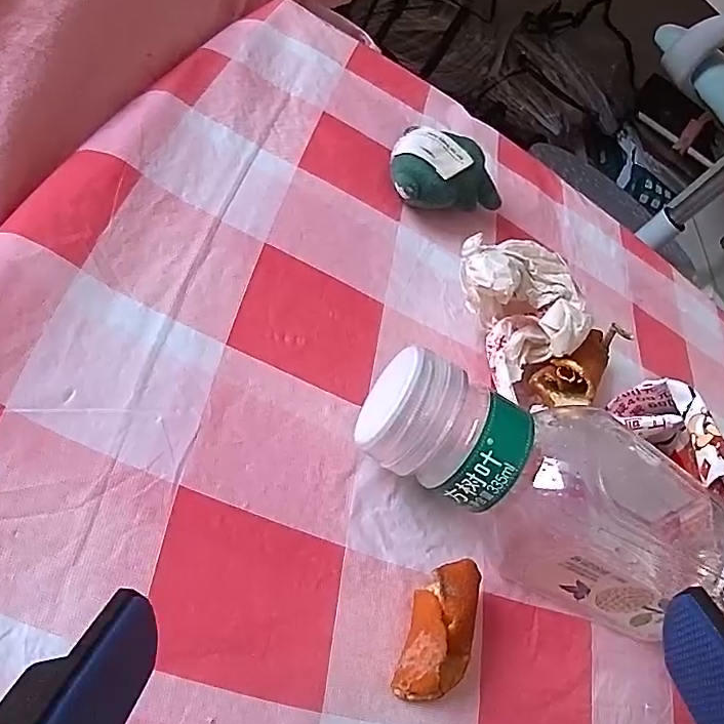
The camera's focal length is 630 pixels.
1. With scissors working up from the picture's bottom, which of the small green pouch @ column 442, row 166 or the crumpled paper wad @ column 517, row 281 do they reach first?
the crumpled paper wad
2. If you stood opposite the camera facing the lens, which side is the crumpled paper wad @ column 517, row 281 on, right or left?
left
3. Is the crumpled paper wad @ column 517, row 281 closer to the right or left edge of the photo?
right
